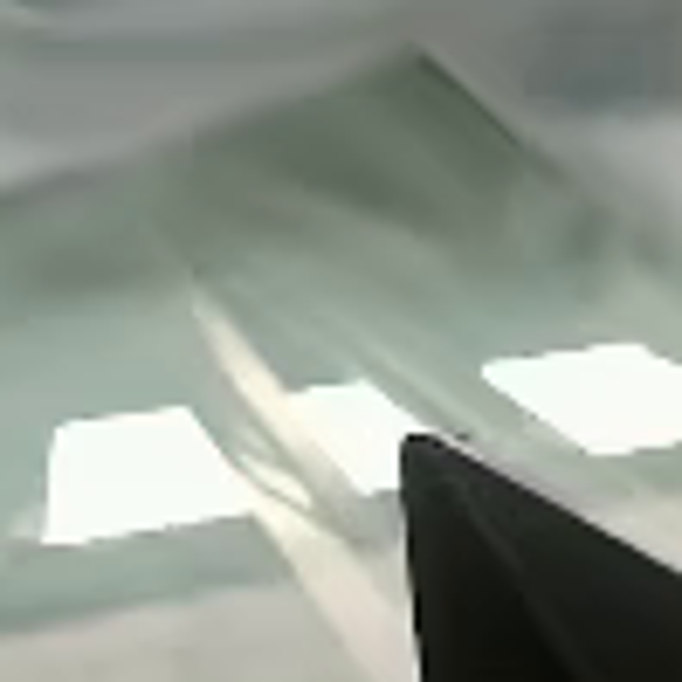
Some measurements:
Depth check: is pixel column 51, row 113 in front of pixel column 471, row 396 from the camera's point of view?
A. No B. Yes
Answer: B
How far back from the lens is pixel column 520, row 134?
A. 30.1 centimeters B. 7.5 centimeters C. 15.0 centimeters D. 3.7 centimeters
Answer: A
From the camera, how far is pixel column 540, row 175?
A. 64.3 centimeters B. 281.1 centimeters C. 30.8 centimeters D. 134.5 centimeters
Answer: C
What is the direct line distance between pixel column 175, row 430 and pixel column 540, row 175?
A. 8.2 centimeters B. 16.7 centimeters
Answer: A
